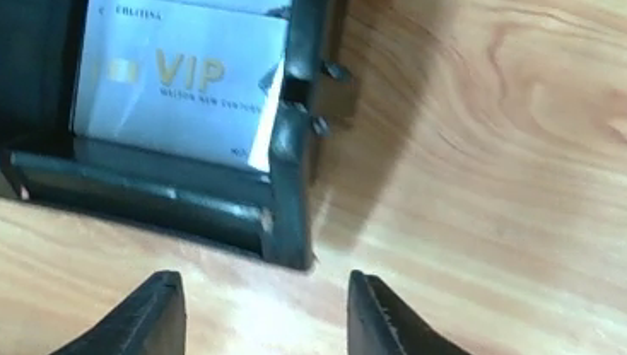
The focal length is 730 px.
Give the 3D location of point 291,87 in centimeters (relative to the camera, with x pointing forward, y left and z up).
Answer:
(18.8, 0.6, 2.3)

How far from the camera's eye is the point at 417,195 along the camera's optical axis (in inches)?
10.16

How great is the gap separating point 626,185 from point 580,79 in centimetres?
3.7

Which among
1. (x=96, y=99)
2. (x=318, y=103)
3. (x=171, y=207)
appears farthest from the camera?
(x=96, y=99)

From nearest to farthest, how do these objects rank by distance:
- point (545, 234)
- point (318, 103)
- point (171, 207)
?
point (318, 103) → point (171, 207) → point (545, 234)

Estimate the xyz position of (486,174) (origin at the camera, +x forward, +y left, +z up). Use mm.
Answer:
(253, -58, 1)

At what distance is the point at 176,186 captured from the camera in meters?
0.229

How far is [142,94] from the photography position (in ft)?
0.884

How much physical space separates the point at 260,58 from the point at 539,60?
9.4cm

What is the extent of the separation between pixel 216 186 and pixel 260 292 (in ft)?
0.185

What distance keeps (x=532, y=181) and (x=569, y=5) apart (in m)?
0.058

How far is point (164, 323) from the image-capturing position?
11.9cm

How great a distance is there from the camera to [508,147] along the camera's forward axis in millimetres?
251

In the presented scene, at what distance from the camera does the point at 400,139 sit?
0.848ft

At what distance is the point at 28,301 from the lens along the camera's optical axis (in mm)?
292

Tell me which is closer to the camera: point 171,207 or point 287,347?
point 171,207

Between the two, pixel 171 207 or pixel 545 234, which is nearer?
pixel 171 207

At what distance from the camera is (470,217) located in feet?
0.836

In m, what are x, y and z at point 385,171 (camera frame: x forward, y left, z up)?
(0.260, -0.025, 0.002)

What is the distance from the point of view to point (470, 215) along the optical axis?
0.255 meters

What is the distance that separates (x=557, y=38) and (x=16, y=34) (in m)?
0.181

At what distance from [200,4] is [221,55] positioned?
0.066 ft

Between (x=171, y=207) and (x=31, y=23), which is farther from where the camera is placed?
(x=31, y=23)
